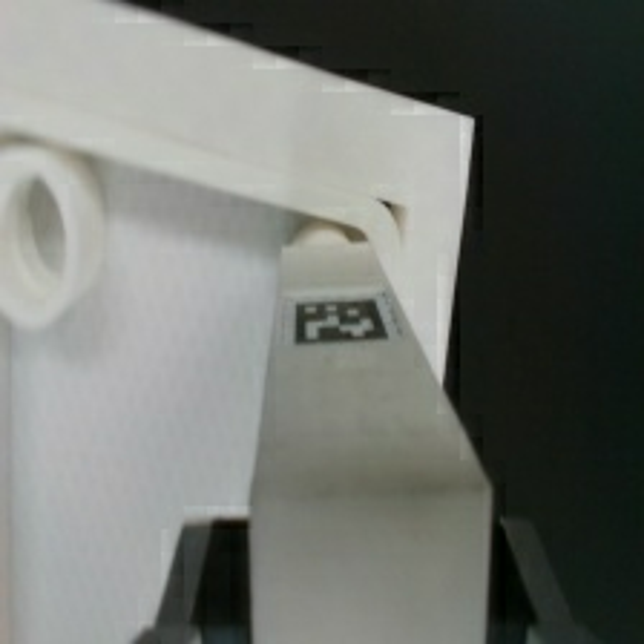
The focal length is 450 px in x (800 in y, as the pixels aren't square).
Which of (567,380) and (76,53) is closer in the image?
(76,53)

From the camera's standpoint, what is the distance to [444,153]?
0.16 metres

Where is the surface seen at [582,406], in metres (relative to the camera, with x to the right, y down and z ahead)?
(0.116, 0.023, 0.207)

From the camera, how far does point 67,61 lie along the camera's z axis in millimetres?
148

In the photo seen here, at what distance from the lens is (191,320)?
186mm

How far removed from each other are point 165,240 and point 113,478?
0.06 meters

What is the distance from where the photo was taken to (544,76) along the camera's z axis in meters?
0.19

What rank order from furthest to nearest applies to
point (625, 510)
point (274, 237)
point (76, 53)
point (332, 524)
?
point (625, 510) > point (274, 237) > point (76, 53) > point (332, 524)

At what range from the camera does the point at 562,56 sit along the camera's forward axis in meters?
0.19

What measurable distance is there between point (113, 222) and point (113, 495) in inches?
2.59

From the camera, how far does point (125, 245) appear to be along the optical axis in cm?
18.0

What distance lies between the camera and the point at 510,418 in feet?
0.67

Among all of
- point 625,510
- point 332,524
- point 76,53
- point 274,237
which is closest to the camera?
point 332,524

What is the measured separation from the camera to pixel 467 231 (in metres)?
0.19

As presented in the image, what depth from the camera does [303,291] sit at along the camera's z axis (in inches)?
4.53

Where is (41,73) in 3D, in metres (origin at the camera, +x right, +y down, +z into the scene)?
(-0.093, -0.045, 0.148)

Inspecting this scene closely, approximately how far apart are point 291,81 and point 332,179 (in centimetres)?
2.3

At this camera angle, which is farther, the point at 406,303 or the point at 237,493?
the point at 237,493

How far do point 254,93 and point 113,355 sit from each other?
8.7 centimetres

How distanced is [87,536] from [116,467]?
0.072ft

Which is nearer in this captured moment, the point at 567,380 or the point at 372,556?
the point at 372,556

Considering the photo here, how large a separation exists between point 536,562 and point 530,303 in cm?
12.5

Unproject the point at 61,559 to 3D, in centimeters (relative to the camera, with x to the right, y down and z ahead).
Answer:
(-11.4, 5.9, 19.6)
